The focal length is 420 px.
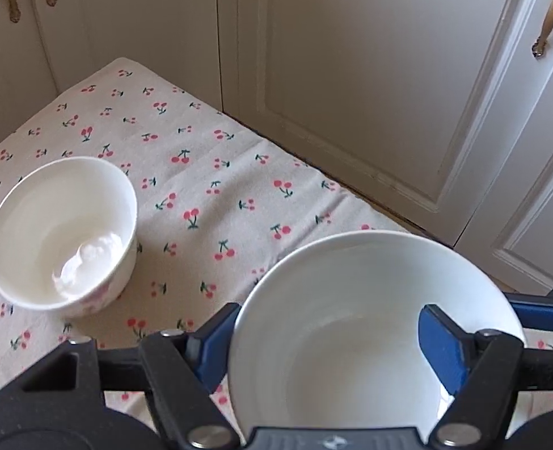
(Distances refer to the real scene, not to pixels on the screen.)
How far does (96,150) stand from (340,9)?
0.48m

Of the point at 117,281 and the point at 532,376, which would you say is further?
the point at 117,281

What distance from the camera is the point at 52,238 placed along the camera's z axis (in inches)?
11.30

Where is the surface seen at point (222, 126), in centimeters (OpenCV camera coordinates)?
(-4.9, -8.6, 36.5)

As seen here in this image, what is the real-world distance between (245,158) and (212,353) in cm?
24.0

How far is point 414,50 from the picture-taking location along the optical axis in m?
0.60

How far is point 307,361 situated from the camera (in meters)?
0.15

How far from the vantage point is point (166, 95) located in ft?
1.29

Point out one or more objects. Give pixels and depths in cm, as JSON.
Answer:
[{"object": "cherry-print tablecloth", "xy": [203, 183], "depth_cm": 32.3}]

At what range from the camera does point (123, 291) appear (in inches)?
10.92

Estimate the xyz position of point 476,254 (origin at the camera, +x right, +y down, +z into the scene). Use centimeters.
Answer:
(40.0, 6.1, 78.6)

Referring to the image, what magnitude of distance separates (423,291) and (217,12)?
83.9cm

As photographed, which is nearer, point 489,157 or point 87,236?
point 87,236

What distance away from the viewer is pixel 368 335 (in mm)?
159

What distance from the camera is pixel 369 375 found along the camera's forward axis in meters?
0.15

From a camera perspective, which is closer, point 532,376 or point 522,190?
point 532,376

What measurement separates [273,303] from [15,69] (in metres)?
0.63

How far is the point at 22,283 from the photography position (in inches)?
9.79
